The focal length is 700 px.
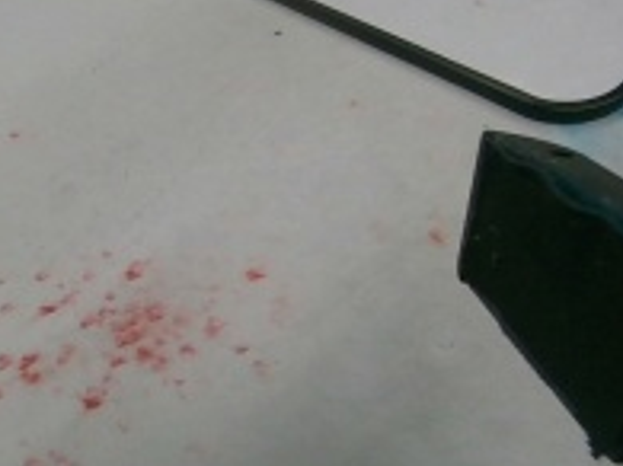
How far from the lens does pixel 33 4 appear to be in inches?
10.36

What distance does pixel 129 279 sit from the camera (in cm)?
17.9

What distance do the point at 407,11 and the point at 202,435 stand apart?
0.490ft

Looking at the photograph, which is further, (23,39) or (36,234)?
(23,39)

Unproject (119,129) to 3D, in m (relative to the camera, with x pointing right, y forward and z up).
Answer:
(-0.061, 0.214, 0.033)

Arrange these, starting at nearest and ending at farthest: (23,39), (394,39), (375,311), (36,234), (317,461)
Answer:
(317,461) → (375,311) → (36,234) → (394,39) → (23,39)

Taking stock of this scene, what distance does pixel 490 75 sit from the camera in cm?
20.8

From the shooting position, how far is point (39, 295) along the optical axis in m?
0.177

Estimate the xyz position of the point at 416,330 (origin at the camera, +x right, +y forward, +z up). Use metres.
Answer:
(0.023, 0.164, -0.022)

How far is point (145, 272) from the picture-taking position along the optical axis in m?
0.179

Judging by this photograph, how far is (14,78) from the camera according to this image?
235mm

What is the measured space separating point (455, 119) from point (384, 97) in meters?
0.022

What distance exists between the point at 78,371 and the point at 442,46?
5.60 inches

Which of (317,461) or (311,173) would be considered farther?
(311,173)

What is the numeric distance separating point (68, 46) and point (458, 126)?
14.0 cm

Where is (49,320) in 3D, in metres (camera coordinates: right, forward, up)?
(-0.068, 0.172, -0.023)

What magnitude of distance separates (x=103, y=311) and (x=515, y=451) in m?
0.099

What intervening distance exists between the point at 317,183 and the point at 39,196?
0.083 m

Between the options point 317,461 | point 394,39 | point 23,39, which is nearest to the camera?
point 317,461

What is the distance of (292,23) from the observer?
0.237m

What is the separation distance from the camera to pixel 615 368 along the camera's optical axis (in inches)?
3.55

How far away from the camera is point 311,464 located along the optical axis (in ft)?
0.483

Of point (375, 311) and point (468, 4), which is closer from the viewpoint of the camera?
point (375, 311)
